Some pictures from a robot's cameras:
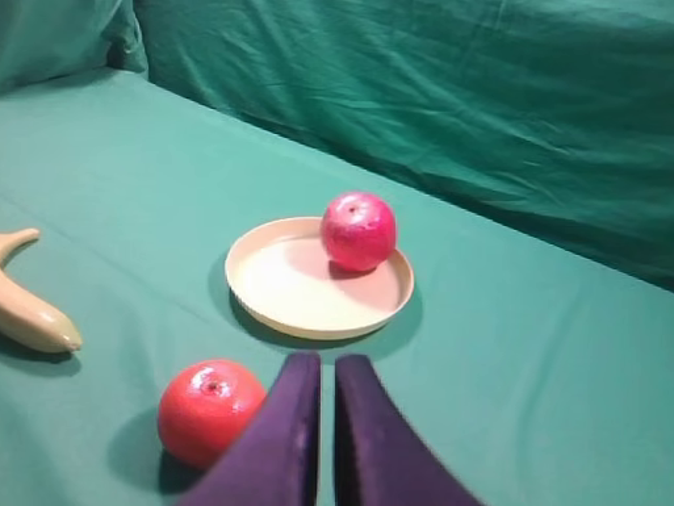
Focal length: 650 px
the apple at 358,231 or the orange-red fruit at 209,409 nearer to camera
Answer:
The orange-red fruit.
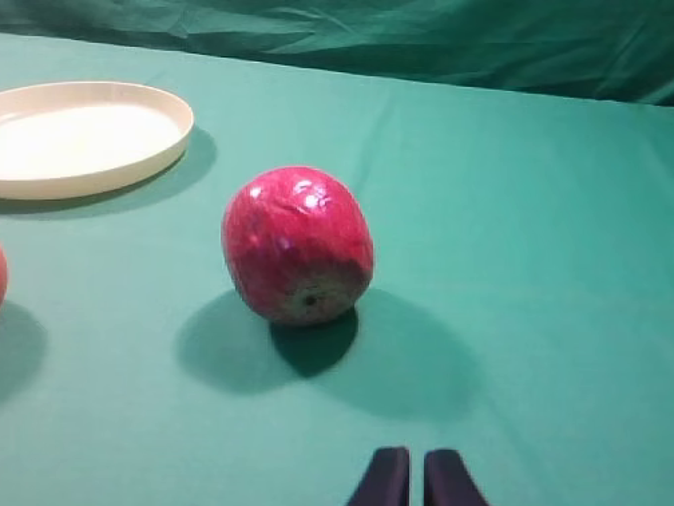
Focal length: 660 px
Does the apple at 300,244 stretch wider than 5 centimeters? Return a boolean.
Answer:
True
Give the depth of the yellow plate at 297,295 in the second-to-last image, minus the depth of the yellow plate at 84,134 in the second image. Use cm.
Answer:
11.0 centimeters.
